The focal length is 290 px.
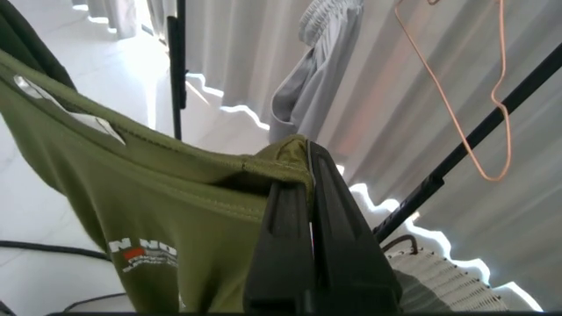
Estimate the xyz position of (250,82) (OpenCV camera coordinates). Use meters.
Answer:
(-0.151, -0.406, 1.562)

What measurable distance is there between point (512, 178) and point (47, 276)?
1632 millimetres

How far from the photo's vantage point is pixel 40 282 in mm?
900

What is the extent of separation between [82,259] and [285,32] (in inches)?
46.59

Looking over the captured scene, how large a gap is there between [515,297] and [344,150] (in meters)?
0.994

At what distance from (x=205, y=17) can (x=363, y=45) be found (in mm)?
860

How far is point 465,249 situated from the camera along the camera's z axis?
4.166ft

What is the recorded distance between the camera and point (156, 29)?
182.2 cm

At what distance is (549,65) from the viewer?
371mm

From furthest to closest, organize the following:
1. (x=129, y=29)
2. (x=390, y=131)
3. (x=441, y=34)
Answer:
(x=129, y=29)
(x=390, y=131)
(x=441, y=34)

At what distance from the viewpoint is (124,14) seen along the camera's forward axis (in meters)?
1.805

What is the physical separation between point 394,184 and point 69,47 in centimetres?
201.3

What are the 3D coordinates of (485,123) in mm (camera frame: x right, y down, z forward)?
(332, -54, 451)

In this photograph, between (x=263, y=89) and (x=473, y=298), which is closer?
(x=473, y=298)

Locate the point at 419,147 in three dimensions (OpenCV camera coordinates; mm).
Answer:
(568, -40, 1141)

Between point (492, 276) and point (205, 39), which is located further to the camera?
point (205, 39)

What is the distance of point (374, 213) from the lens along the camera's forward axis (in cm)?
138.8

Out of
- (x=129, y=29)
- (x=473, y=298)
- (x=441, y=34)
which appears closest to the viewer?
(x=473, y=298)

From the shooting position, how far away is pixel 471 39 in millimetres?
880

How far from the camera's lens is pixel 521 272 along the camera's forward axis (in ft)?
3.804

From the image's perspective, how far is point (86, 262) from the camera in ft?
3.184

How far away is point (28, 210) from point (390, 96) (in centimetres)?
143.4
